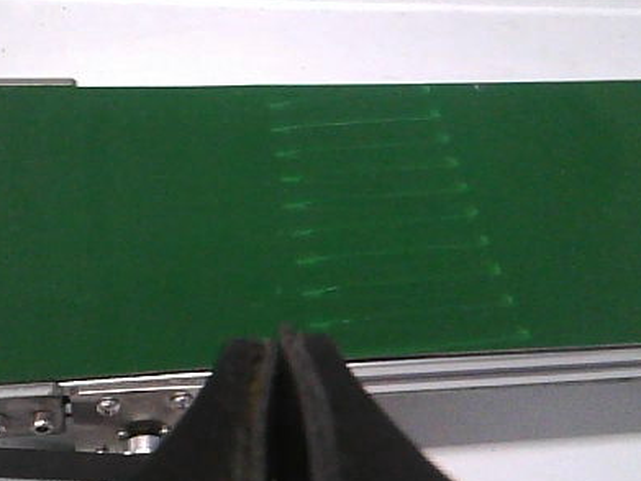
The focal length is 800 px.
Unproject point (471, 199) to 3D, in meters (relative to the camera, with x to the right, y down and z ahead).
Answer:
(0.063, -0.017, 0.344)

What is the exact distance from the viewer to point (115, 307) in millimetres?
287

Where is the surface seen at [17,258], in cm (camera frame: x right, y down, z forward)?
(-11.3, 0.7, 29.4)

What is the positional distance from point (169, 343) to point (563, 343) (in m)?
0.14

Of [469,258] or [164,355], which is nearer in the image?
[164,355]

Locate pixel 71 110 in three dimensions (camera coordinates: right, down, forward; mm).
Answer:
(-109, -57, 346)

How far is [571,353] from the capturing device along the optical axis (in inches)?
11.98

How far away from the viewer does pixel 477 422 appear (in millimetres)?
359

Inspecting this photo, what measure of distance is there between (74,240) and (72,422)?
6.9 cm

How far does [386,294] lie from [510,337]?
4.7 centimetres

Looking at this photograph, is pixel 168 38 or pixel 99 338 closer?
pixel 99 338

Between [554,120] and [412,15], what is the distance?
194mm

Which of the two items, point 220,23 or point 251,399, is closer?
point 251,399

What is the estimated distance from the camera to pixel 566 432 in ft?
1.19

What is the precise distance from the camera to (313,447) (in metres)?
0.09

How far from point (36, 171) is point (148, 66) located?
0.17m

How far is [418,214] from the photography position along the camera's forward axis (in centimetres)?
33.5

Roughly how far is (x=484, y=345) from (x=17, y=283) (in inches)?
6.73

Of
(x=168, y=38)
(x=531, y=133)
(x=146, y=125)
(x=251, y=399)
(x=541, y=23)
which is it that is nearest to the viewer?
(x=251, y=399)

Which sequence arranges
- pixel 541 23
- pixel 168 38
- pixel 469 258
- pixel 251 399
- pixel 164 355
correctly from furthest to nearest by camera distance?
pixel 541 23, pixel 168 38, pixel 469 258, pixel 164 355, pixel 251 399

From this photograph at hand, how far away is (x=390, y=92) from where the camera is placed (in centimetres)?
38.2

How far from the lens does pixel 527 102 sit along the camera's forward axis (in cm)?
39.0

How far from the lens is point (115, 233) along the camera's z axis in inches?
12.13
